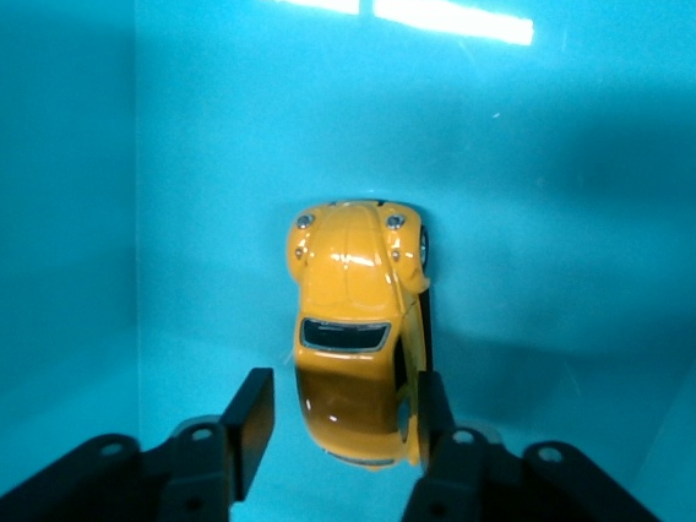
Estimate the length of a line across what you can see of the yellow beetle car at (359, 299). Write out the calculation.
Physical span ≈ 9.3 cm
Opposite edges: (354, 200), (368, 467)
Span in pixels = √((368 − 354)² + (467 − 200)²) = 267 px
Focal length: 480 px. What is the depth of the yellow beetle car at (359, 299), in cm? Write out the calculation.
Depth = focal length × physical span / span in pixels = 480 × 9.3 / 267 = 16.7 cm
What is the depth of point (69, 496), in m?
0.093
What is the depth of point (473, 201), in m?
0.166
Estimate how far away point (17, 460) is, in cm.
17.6
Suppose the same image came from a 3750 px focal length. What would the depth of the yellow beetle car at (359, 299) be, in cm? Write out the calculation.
Depth = focal length × physical span / span in pixels = 3750 × 9.3 / 267 = 130.6 cm
